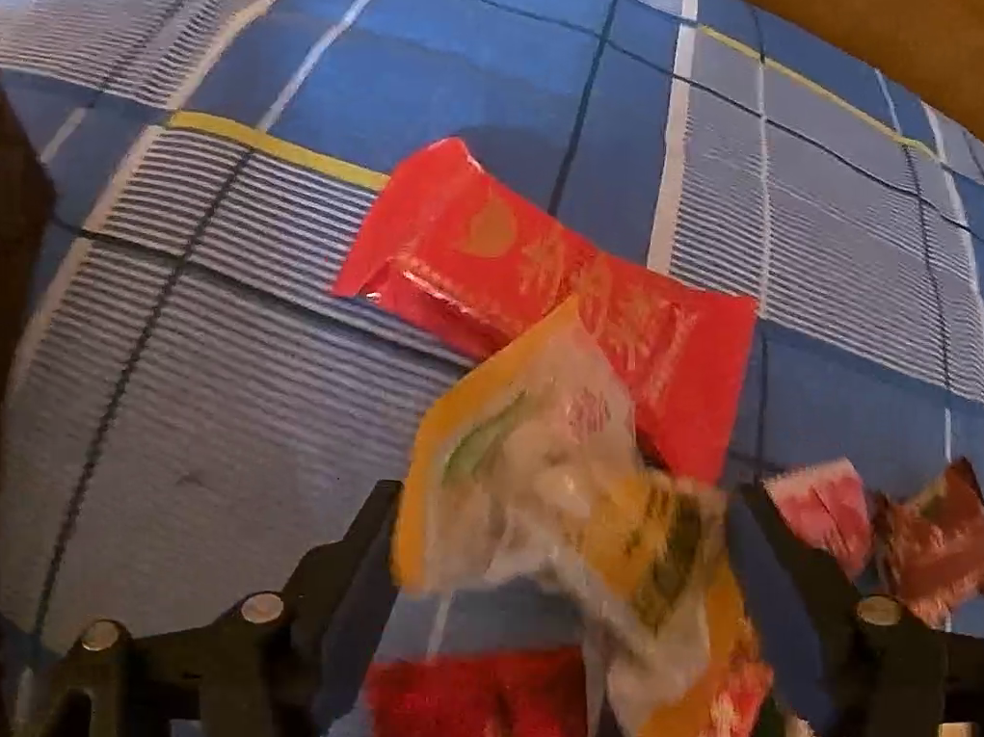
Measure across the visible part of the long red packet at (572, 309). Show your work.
Physical size ≈ 11.7 cm
Opposite edges: (373, 204), (737, 396)
Apparent size = √((737 − 373)² + (396 − 204)²) = 412 px
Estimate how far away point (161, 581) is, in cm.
10.3
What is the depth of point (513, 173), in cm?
18.4
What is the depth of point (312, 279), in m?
0.148
